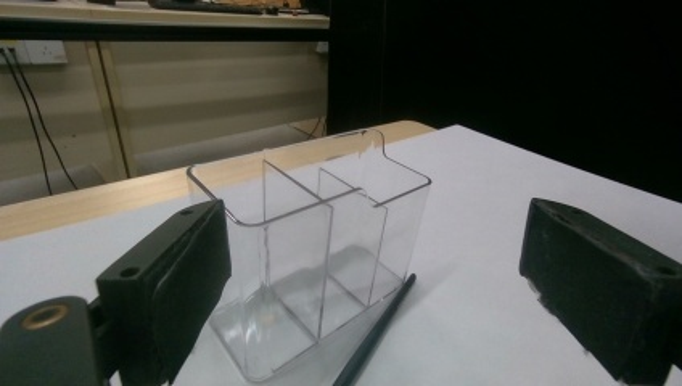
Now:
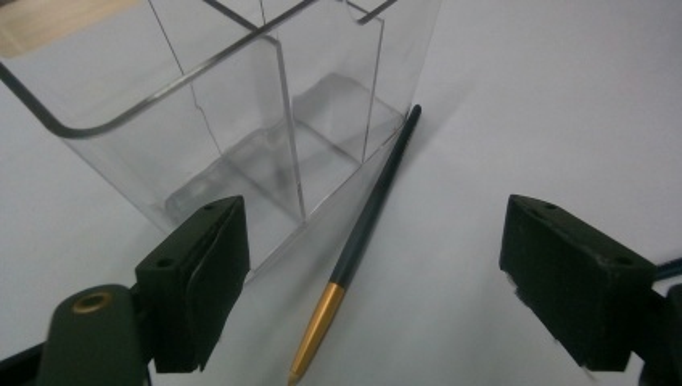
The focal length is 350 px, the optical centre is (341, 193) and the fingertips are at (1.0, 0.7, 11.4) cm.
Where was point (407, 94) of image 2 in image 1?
[404, 265]
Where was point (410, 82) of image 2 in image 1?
[406, 256]
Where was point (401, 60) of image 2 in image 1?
[398, 237]
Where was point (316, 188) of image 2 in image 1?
[331, 319]
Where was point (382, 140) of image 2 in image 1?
[383, 294]
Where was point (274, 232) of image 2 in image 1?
[295, 344]
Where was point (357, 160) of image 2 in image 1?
[364, 304]
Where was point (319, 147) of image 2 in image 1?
[336, 291]
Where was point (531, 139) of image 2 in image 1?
[500, 307]
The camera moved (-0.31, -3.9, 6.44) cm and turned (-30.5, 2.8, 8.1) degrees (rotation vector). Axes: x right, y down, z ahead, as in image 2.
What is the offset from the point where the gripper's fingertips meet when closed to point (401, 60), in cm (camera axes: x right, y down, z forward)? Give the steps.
Same point in image 1: (398, 237)
Lens distortion: small, but there's too little parallax to triangulate reliably
Depth by eye ≈ 13.3 cm
Right of the camera = (x − centre x) × depth ÷ focal length = (401 − 341) × 13.3 ÷ 350 = 2.3 cm
Down from the camera = (y − centre y) × depth ÷ focal length = (60 − 193) × 13.3 ÷ 350 = -5.1 cm
From the fingertips = (right, down, depth) − fingertips = (2.3, -5.1, 13.3) − (1.0, 0.7, 11.4) = (1.3, -5.8, 1.9) cm
Would closing now pinch that exact spot? no
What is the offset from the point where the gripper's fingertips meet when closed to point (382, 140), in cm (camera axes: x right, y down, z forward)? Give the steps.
Same point in image 1: (383, 294)
Lens distortion: small
Corrected for the turn = (383, 294) rotated by (30.5, -2.8, -8.1) degrees = (366, 98)
Disparity in y = 98 − 140 = -42 px
Pixels from centre = 98 − 193 = -95 px
Depth = (focal length × move down − pixels from centre × move ahead) ÷ disparity = (350 × (-3.9) − (-95) × 6.44) ÷ (-42) = (-1365 − (-611.8)) ÷ (-42) = -753.2 ÷ (-42) = 17.9 cm
Right of the camera = (x − centre x) × depth ÷ focal length = (382 − 341) × 17.9 ÷ 350 = 2.1 cm
Down from the camera = (y − centre y) × depth ÷ focal length = (140 − 193) × 17.9 ÷ 350 = -2.7 cm
From the fingertips = (right, down, depth) − fingertips = (2.1, -2.7, 17.9) − (1.0, 0.7, 11.4) = (1.1, -3.4, 6.5) cm
Would closing now pinch that exact spot? no
